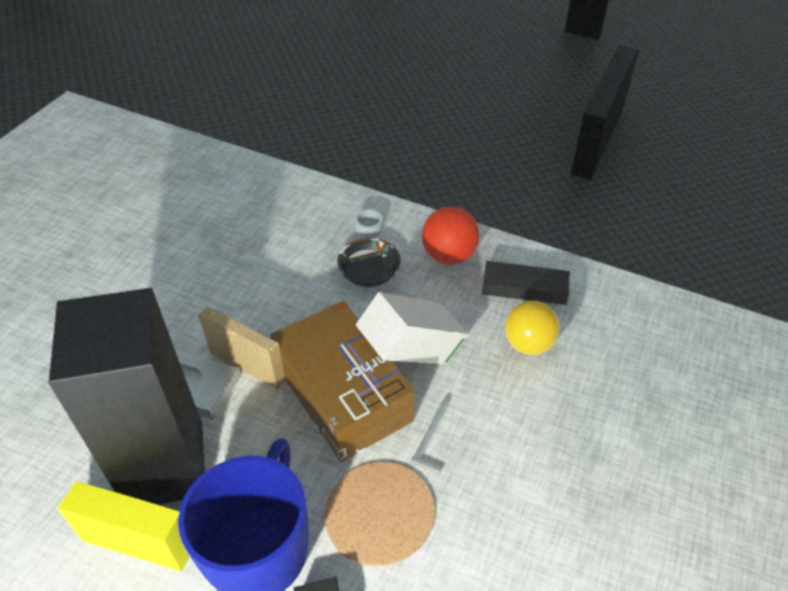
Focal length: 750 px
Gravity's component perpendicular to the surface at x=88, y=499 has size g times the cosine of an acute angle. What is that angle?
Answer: About 0°
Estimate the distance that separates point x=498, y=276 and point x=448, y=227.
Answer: About 3 inches
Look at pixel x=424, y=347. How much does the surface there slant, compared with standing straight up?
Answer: About 0°
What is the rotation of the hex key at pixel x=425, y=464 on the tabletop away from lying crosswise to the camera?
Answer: About 64°
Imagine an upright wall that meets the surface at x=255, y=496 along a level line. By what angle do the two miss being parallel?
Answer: About 6°
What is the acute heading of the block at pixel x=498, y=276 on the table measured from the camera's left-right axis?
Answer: About 10°
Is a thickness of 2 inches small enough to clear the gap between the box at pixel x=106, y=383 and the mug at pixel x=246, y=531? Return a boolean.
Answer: False
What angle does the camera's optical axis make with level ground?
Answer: About 49°
